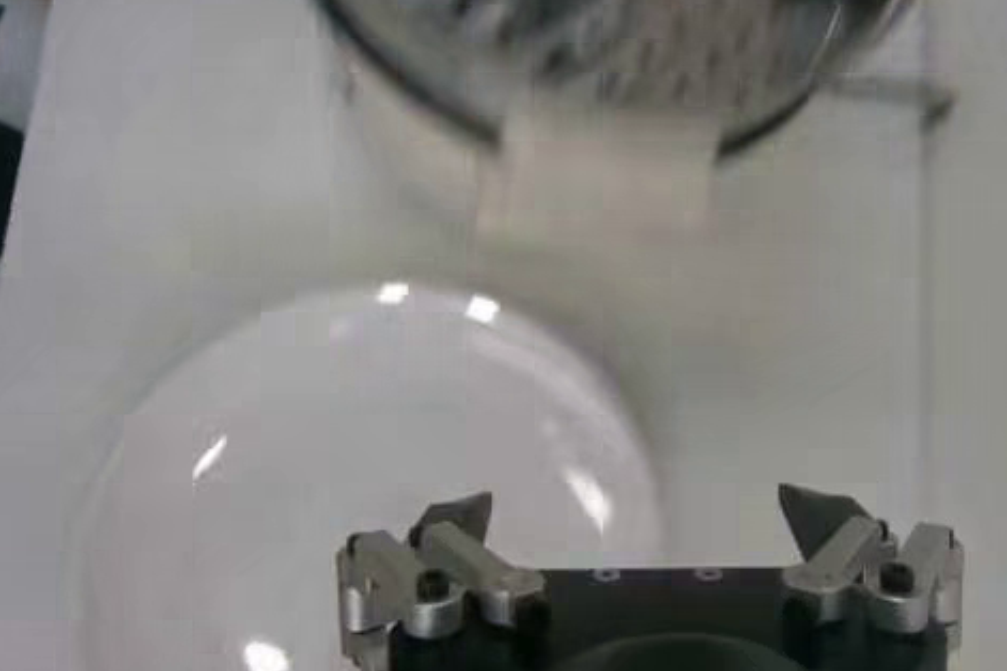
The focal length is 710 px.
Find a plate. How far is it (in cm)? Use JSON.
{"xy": [197, 535], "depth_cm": 38.0}
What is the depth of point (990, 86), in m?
0.481
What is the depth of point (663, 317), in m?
0.474
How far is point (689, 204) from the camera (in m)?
0.275
